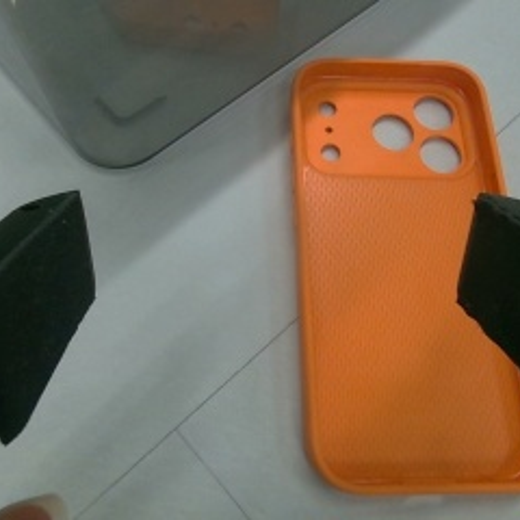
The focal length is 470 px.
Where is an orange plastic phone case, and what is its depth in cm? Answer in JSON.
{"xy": [432, 423], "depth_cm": 14.9}
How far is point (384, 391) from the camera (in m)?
0.151
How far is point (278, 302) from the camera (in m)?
0.162
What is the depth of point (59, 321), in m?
0.088
